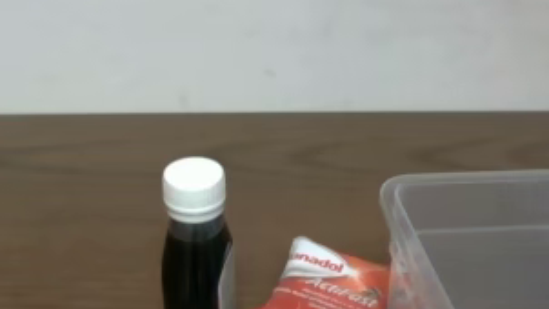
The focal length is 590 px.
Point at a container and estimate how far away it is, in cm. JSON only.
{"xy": [509, 239], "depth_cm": 31.8}
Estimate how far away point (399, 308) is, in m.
0.300
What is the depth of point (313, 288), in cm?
32.2
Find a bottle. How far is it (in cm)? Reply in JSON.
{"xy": [199, 244], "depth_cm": 28.3}
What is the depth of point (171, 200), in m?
0.276
